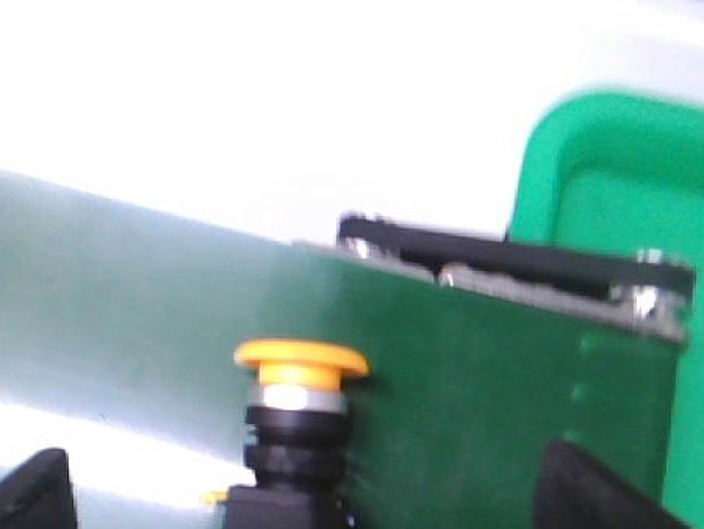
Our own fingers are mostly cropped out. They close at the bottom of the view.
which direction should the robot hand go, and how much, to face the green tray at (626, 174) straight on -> Right by 0.131 m; up by 0.006 m
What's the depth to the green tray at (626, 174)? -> ~0.319 m
